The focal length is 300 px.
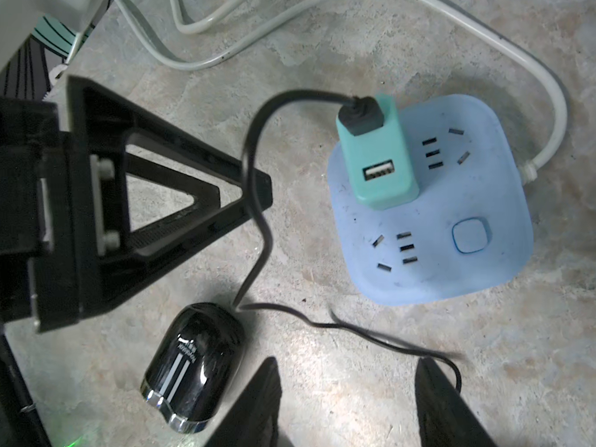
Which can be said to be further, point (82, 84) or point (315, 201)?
point (315, 201)

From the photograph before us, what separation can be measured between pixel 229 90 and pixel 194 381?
0.193 m

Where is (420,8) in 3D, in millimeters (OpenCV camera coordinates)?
(79, -129, 176)

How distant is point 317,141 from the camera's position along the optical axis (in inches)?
7.97

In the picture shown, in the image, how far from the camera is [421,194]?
147 millimetres

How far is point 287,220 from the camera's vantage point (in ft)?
0.688

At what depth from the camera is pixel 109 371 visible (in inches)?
11.12

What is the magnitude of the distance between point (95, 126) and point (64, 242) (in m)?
0.033

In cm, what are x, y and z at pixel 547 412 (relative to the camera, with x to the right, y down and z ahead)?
(13.2, 9.3, 14.6)

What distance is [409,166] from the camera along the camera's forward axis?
4.37 inches

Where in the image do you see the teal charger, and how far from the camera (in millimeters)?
[379,163], 114 millimeters

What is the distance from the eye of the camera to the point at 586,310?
13.9 cm

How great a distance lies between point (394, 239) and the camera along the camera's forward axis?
5.98 inches

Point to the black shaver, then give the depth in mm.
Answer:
[194, 362], 209 mm

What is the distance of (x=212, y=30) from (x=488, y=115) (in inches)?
8.89

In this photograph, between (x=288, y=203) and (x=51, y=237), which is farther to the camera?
(x=288, y=203)

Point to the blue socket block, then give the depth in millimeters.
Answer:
(439, 274), 142 millimeters

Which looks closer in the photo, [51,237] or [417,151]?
[51,237]

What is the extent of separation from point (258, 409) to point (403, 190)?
8.3 cm

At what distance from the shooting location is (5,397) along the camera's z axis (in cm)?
32.4
